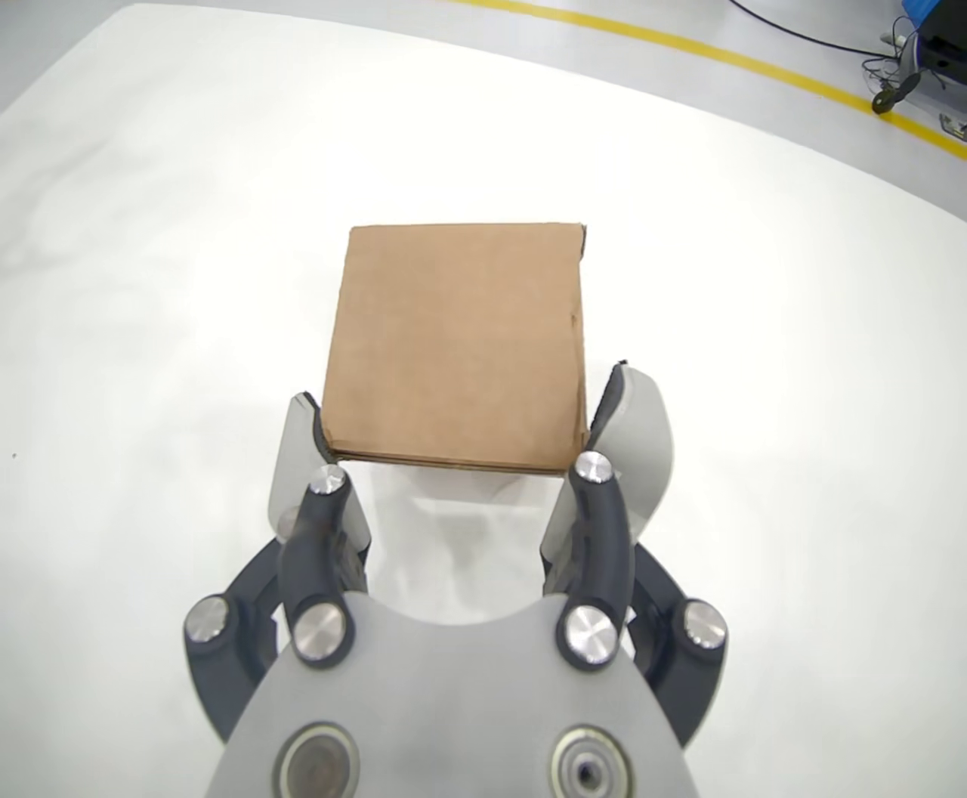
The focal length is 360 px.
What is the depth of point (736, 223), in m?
0.225
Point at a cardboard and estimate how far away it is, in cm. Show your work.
Position in the image: (458, 350)
Edge pixels: (331, 348), (582, 348)
Span in the image = 582 - 331 = 251 px
Real span ≈ 7.9 cm
Depth = focal length · real span / span in the image = 360 · 7.9 / 251 = 11.3 cm
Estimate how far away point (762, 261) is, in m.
0.216
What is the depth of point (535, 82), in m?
0.275
